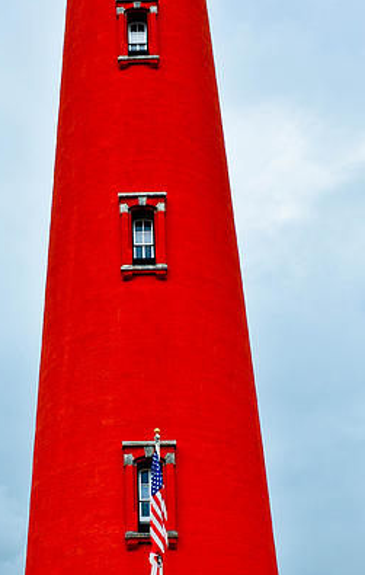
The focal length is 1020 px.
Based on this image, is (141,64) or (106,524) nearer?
(106,524)

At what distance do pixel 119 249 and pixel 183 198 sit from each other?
2.07 meters

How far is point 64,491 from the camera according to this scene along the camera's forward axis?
69.6 feet

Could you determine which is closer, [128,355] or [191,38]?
[128,355]

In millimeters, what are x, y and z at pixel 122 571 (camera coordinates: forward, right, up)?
(19741, -1175, -5615)

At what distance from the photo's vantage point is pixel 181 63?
26117 millimetres

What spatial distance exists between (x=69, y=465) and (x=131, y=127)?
27.5ft

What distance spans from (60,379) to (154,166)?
5544mm

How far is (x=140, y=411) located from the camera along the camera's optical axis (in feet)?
70.1

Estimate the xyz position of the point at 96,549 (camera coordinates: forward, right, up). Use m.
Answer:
(20.12, -1.73, -5.28)

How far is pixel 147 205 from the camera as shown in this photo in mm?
23695

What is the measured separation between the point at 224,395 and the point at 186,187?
5.23m

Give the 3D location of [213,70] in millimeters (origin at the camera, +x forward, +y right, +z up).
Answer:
(27539, 780, 5665)

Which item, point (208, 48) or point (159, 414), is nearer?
point (159, 414)

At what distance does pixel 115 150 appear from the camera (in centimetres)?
2455

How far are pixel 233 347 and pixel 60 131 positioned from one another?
25.1 ft

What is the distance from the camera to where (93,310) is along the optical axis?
2276 centimetres

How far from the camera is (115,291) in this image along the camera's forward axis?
896 inches

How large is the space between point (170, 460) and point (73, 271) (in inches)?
209

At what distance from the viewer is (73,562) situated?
66.6 feet

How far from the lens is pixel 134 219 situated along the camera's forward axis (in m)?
23.8
